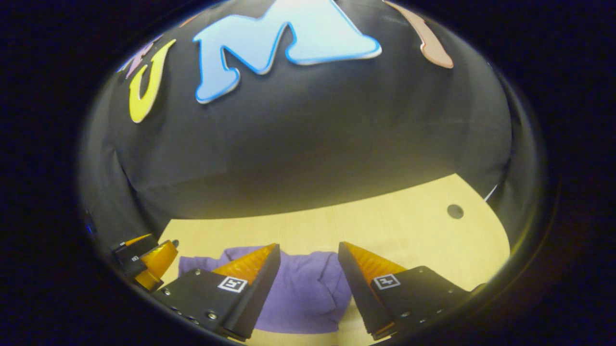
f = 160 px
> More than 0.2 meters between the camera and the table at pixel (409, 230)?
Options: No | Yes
Yes
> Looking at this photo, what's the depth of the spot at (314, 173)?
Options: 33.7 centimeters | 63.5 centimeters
33.7 centimeters
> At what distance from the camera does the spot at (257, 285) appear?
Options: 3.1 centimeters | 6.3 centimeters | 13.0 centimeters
6.3 centimeters
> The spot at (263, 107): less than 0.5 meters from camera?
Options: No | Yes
Yes
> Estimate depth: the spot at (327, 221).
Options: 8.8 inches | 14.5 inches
14.5 inches
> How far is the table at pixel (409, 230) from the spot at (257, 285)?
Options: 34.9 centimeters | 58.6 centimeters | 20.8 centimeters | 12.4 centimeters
34.9 centimeters
